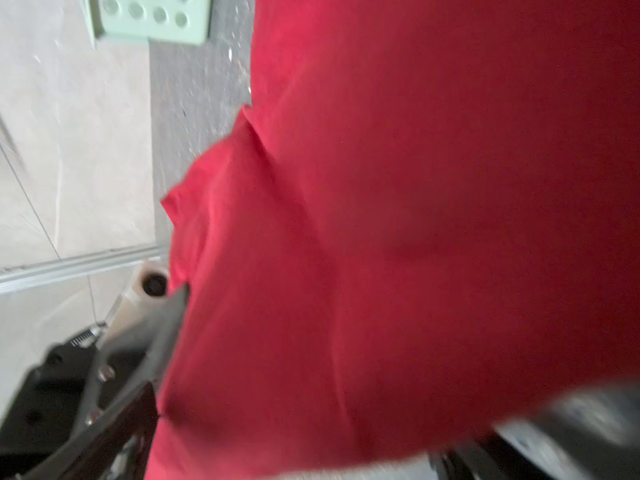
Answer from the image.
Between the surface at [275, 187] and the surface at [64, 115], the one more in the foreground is the surface at [275, 187].
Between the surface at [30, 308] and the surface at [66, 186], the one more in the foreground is the surface at [66, 186].
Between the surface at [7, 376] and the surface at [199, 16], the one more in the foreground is the surface at [199, 16].
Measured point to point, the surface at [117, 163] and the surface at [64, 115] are 11.4 centimetres apart.
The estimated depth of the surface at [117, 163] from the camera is 48.6 centimetres.
